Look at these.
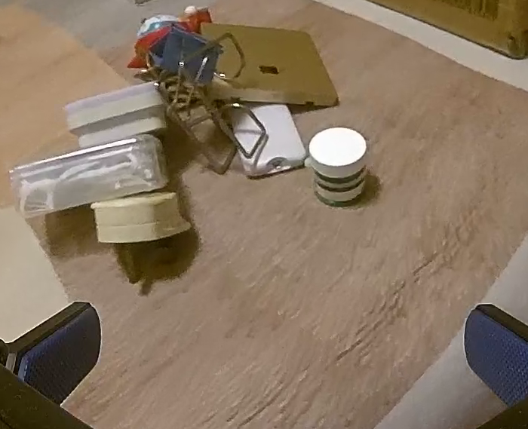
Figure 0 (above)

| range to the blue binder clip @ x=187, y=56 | 13 inches |
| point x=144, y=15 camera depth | 20 inches |
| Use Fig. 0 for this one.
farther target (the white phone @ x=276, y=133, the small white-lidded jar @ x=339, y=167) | The white phone |
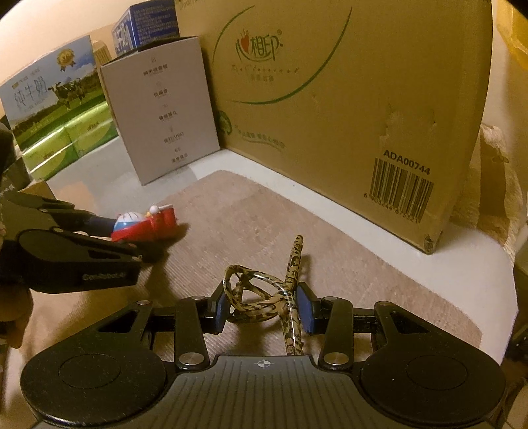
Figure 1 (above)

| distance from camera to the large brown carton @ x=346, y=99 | 7 inches |
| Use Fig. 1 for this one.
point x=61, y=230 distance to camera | 5 inches |
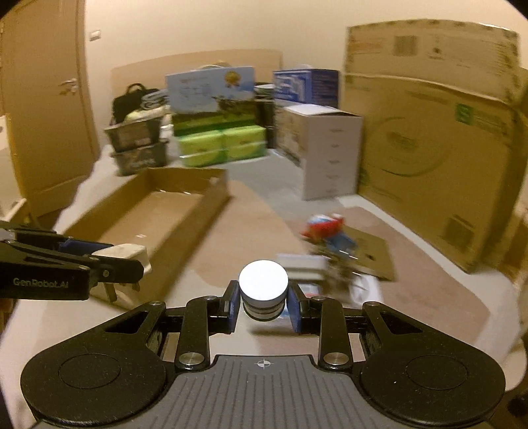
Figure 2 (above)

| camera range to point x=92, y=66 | 47 inches |
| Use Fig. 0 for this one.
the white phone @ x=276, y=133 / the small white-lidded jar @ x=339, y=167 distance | 3 inches |
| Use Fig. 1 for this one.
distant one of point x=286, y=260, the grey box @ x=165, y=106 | The grey box @ x=165, y=106 |
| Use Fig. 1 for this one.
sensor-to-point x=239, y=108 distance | 11 inches |
